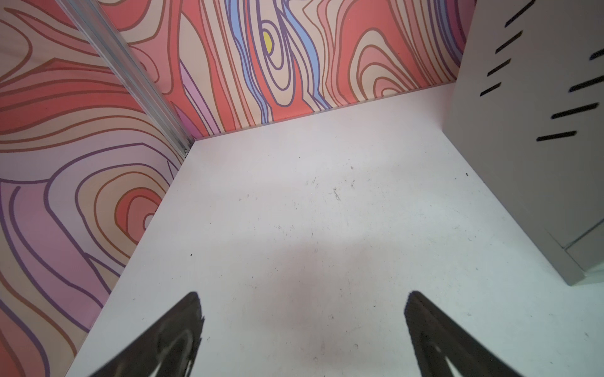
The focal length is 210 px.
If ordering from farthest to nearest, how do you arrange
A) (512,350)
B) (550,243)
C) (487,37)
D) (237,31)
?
1. (237,31)
2. (487,37)
3. (550,243)
4. (512,350)

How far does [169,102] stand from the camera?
0.468 metres

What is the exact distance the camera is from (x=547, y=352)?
0.152 metres

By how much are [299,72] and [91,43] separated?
14.19 inches

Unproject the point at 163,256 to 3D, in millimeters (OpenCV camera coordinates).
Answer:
(-198, 95, 296)

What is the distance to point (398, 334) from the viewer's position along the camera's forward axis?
17.9 centimetres

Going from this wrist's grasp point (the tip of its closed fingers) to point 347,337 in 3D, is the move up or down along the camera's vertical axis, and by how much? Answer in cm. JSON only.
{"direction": "down", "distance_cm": 7.5}

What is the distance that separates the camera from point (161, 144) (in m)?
0.471

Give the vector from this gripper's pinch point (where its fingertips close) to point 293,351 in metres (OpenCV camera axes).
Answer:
(-0.009, 0.089, 0.096)

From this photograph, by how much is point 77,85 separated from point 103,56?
0.078m

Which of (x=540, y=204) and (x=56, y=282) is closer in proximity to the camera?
(x=540, y=204)

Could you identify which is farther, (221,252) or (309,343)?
(221,252)

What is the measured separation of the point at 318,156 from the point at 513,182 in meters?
0.234

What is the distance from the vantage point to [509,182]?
8.32 inches

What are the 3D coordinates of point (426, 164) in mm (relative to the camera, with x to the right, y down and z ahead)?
(164, -25, 284)

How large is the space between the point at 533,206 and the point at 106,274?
1.814ft

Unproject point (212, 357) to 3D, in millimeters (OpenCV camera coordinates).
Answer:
(-88, 155, 202)

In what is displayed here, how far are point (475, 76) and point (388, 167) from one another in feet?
0.427

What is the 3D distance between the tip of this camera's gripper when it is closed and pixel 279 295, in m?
0.144

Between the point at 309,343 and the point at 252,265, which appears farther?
the point at 252,265

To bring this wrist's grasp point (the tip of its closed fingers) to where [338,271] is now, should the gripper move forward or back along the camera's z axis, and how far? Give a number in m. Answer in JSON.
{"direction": "forward", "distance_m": 0.130}

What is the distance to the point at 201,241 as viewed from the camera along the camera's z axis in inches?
11.64

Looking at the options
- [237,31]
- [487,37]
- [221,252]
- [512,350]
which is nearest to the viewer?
[512,350]

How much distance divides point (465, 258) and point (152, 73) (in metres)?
0.585

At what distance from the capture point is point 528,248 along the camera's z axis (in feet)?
0.641

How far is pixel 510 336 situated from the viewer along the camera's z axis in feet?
0.531

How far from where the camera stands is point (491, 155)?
0.229 meters
